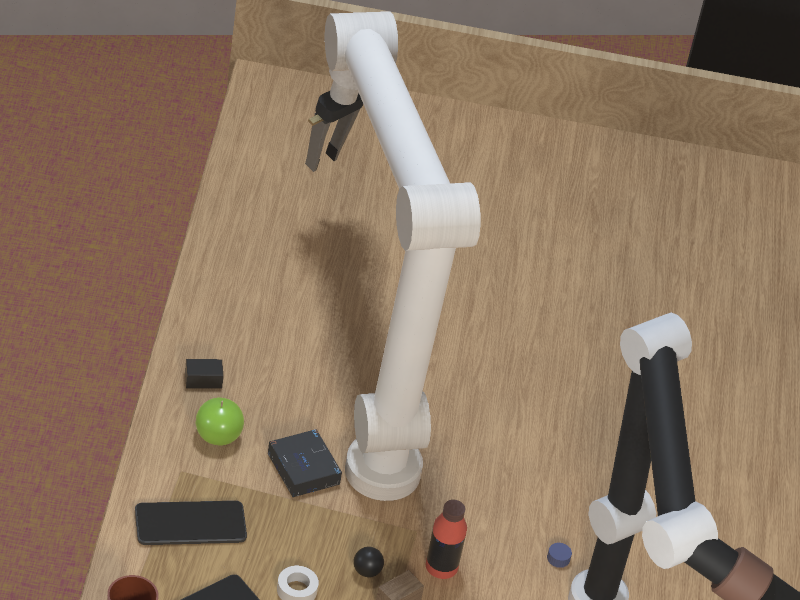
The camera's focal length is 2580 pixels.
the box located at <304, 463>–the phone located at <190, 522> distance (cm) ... 19
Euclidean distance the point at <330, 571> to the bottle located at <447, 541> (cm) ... 17
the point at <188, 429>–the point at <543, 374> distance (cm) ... 56
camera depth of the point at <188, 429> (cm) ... 376
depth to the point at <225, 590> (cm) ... 354
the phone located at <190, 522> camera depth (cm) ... 362
